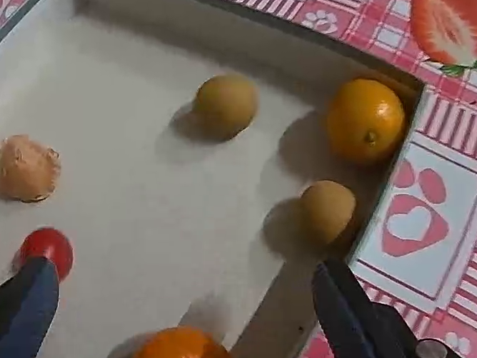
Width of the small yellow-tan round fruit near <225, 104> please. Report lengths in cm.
About 2.9 centimetres.
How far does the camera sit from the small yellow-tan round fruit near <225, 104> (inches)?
The depth is 7.3 inches.
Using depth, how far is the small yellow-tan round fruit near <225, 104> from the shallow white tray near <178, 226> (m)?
I'd say 0.055 metres.
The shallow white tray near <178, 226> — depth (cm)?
I'd say 18.3 centimetres.
